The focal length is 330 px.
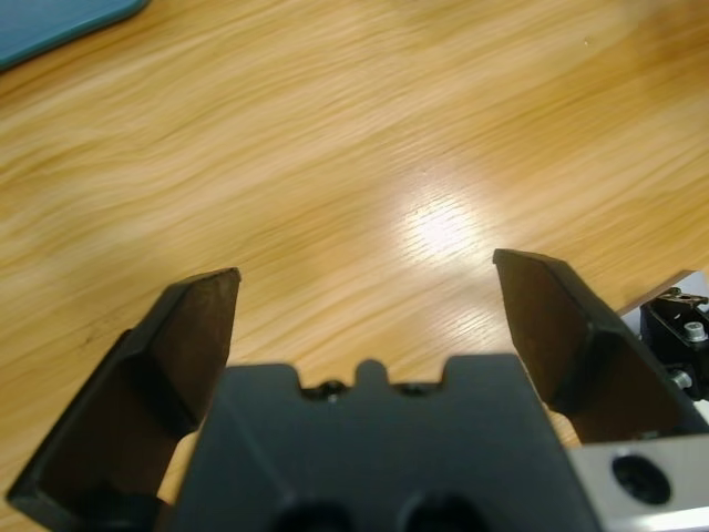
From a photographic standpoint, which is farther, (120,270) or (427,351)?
(427,351)

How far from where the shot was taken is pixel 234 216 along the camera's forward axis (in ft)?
0.71

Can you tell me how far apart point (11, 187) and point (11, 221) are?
20mm

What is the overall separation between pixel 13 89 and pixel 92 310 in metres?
0.14

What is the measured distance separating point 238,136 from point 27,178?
0.13m

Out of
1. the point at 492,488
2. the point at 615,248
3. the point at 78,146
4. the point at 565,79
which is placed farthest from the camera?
the point at 615,248

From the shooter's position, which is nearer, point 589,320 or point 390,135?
point 589,320

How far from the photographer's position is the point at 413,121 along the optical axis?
0.23 metres

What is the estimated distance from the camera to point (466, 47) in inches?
9.00

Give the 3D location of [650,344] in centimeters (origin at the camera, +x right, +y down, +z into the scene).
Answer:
(24.4, 4.8, 27.4)

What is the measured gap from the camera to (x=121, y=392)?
0.07m

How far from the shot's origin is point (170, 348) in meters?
0.08

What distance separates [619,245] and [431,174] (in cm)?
17.4

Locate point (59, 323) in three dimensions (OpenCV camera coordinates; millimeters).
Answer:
(-194, 23, 207)

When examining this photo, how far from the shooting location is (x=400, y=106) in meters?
0.23

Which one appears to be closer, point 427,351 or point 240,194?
point 240,194

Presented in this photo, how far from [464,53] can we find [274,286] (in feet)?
0.69

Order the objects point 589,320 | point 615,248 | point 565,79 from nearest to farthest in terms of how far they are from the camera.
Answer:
1. point 589,320
2. point 565,79
3. point 615,248

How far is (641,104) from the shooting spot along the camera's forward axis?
0.26m

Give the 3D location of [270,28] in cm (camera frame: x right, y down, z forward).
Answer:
(-5.7, -16.3, 20.6)

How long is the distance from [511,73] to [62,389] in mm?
378

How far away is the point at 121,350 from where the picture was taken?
7.0 centimetres

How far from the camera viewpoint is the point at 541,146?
0.813 ft
